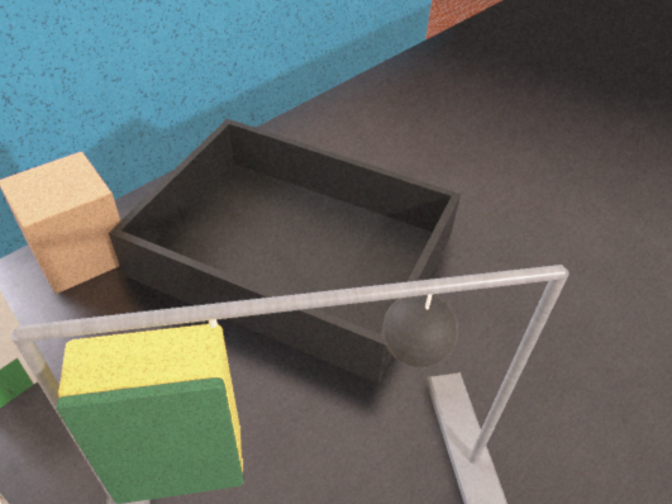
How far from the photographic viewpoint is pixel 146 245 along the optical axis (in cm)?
56.3

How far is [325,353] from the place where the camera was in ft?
1.792

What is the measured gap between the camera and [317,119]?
0.810m

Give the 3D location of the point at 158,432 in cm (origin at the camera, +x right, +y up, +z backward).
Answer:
(-8.7, -8.8, -29.8)

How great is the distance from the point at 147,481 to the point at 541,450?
0.323 meters

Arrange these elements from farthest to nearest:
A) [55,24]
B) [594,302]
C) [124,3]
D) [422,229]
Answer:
[124,3], [55,24], [422,229], [594,302]

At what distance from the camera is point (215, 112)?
3.862 feet

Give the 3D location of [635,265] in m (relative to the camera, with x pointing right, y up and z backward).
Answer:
(0.318, -0.014, -0.651)

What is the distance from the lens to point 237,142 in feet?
2.327

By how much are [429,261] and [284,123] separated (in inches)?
12.73

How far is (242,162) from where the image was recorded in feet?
2.390

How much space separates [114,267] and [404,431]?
1.083 feet

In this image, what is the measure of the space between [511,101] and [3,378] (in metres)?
0.700

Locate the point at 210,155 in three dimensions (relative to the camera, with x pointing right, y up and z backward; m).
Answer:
(-0.139, 0.107, -0.680)

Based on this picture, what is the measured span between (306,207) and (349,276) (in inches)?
4.41

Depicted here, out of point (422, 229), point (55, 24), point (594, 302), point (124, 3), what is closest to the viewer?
point (594, 302)

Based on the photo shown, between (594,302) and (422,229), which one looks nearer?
(594,302)

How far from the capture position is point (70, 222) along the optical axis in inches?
21.81

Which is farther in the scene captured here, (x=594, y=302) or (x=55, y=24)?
(x=55, y=24)

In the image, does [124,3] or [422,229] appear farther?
[124,3]

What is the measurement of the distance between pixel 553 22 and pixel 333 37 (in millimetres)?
467

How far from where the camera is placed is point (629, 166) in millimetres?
766

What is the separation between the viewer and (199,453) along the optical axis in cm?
32.1
